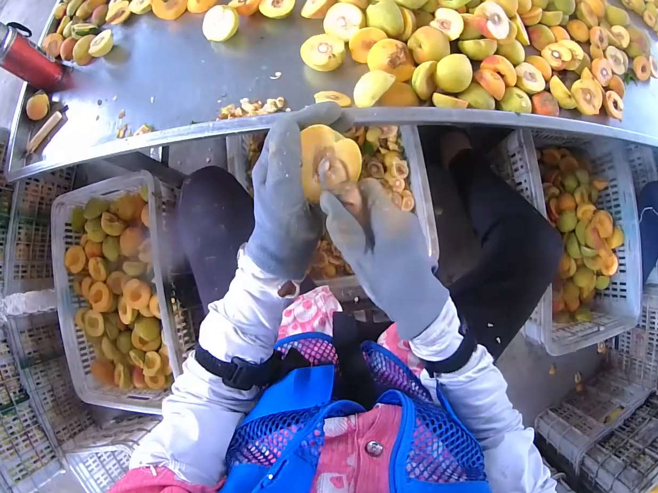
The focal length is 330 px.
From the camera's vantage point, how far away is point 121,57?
472 mm

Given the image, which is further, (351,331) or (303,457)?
(351,331)

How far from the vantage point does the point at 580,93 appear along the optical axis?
1.328 ft

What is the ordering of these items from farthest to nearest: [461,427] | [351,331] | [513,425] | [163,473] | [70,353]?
[70,353] → [351,331] → [513,425] → [461,427] → [163,473]

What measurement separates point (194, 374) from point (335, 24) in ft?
1.69

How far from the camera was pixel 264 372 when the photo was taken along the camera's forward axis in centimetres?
33.0

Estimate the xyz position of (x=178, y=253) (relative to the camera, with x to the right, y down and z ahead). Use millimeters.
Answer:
(-319, 16, 645)

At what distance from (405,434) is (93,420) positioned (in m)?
1.25

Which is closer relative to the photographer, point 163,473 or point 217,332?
point 163,473

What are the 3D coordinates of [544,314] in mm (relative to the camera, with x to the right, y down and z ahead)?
(446, 144, 564)

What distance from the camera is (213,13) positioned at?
16.58 inches

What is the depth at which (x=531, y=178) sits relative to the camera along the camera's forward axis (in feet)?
1.92

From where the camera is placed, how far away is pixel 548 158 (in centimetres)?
72.3

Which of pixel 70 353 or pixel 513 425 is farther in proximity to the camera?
pixel 70 353

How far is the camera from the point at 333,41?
418mm

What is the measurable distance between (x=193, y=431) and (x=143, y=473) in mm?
68

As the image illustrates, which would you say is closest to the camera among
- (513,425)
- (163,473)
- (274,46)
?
(163,473)

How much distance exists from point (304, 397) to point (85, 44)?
30.55 inches

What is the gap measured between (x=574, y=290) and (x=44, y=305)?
174.0 cm

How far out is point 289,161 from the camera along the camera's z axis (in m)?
0.25

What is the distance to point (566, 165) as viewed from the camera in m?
0.71

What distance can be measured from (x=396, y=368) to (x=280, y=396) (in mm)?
175

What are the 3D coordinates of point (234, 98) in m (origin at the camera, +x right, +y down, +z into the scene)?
(-0.146, -0.227, 0.455)
